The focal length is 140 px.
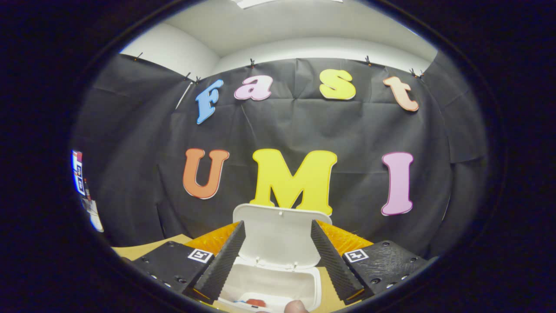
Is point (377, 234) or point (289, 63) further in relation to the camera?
point (289, 63)

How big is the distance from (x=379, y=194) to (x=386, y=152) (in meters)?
0.202

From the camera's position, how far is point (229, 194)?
60.5 cm

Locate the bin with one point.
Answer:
(271, 287)

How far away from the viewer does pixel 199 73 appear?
1.105m

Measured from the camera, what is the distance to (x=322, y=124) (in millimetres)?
559

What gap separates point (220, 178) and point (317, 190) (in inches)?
17.93

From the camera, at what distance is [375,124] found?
489 mm

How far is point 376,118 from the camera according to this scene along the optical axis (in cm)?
48.8

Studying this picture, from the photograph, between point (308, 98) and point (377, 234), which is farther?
point (308, 98)

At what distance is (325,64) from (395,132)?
0.574 meters

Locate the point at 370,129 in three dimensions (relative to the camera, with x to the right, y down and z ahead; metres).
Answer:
(0.400, -0.162, 0.498)

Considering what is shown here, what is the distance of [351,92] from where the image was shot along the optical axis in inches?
21.03

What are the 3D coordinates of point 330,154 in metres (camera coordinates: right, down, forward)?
(0.202, -0.035, 0.529)

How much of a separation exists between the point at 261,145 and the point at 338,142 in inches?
13.06

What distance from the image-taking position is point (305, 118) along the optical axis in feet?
1.912

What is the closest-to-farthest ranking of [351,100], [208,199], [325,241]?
1. [325,241]
2. [351,100]
3. [208,199]

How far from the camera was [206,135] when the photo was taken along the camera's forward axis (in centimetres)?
70.3
